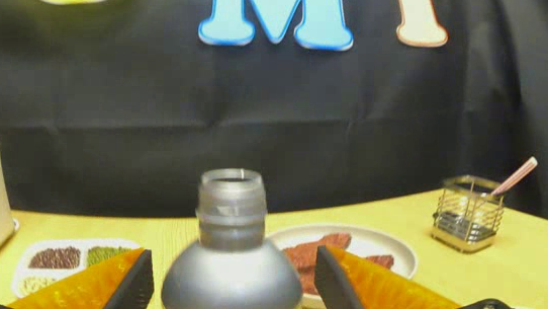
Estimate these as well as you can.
1. Camera distance of the point at column 171, row 109? (in centimetres) Reply in plain English.
The distance between the camera and the point at column 171, row 109 comes out to 56.2 cm.
2. Locate a white plate with one point.
column 380, row 244
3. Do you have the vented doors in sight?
no
